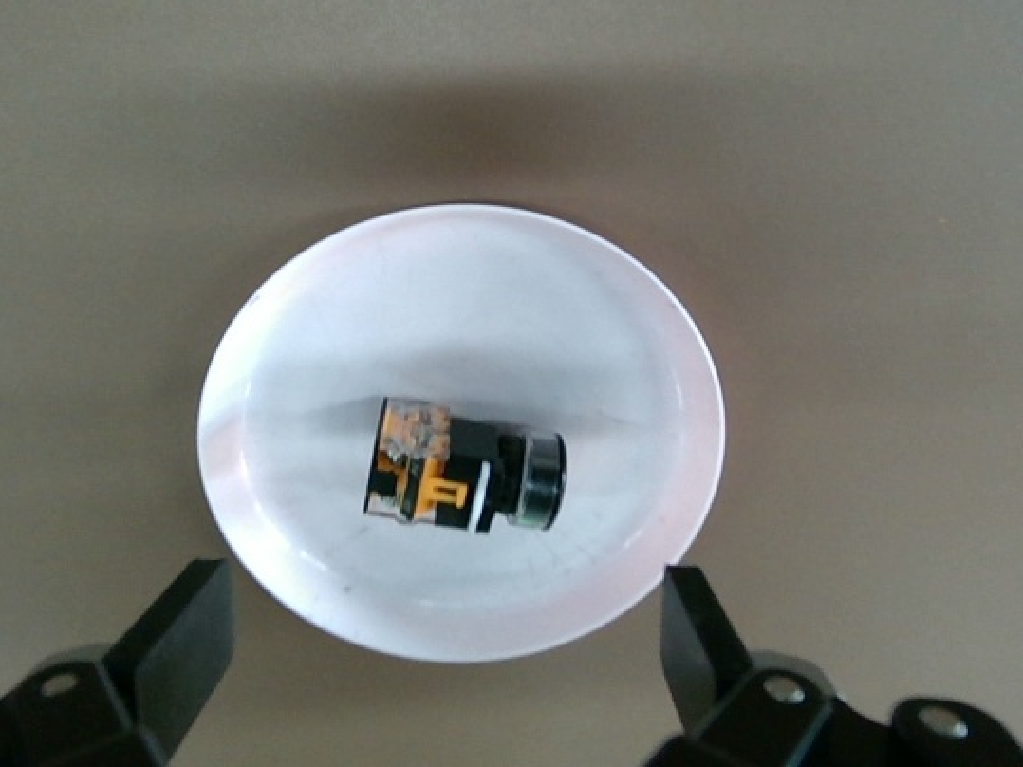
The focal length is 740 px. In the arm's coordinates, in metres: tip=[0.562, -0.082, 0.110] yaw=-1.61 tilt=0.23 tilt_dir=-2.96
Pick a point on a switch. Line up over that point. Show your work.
Switch: at (460, 469)
Where the gripper would land: (453, 377)
Error right in the picture: about 0.002 m
Error up in the picture: about -0.018 m
Picture right, in the arm's axes = (cos(yaw), sin(yaw)) = (cos(-1.61), sin(-1.61)) = (-0.039, -0.999)
Picture up, in the arm's axes = (-sin(yaw), cos(yaw)) = (0.999, -0.039)
Move = error right * picture right + error up * picture up = 0.002 * (-0.039, -0.999) + (-0.018) * (0.999, -0.039) = (-0.018, -0.001) m
New position = tip + move = (0.562, -0.082) + (-0.018, -0.001) = (0.544, -0.083) m
Length of the move = sqrt((-0.018)^2 + (-0.001)^2) = 0.018 m
Lined up already (within 0.02 m)? 0.018 < 0.02, so yes
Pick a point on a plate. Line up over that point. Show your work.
Plate: at (460, 283)
Where the gripper would land: (453, 377)
Error right in the picture: about 0.005 m
Error up in the picture: about 0.036 m
Picture right, in the arm's axes = (cos(yaw), sin(yaw)) = (cos(-1.61), sin(-1.61)) = (-0.039, -0.999)
Picture up, in the arm's axes = (-sin(yaw), cos(yaw)) = (0.999, -0.039)
Move = error right * picture right + error up * picture up = 0.005 * (-0.039, -0.999) + 0.036 * (0.999, -0.039) = (0.036, -0.006) m
New position = tip + move = (0.562, -0.082) + (0.036, -0.006) = (0.598, -0.088) m
Length of the move = sqrt(0.036^2 + (-0.006)^2) = 0.036 m
Lined up already (within 0.02 m)? 0.036 >= 0.02, so no
